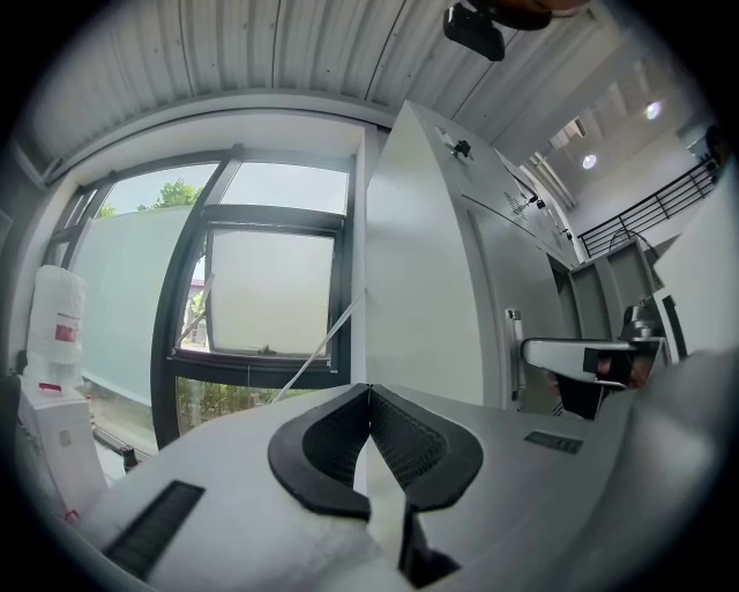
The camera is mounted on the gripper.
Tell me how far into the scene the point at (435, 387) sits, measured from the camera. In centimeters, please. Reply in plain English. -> The estimated depth of the point at (435, 387) from the camera is 21.3 centimeters.
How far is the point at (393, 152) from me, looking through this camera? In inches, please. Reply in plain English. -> The z-distance from the camera to the point at (393, 152) is 16.9 inches.
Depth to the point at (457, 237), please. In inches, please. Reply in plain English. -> The point at (457, 237) lies at roughly 7.9 inches from the camera.
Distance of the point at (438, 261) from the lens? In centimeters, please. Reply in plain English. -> The depth of the point at (438, 261) is 23.6 centimeters.
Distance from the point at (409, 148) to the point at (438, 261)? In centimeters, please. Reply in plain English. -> The point at (438, 261) and the point at (409, 148) sit about 31.2 centimeters from each other.
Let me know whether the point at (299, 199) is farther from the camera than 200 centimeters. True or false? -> False
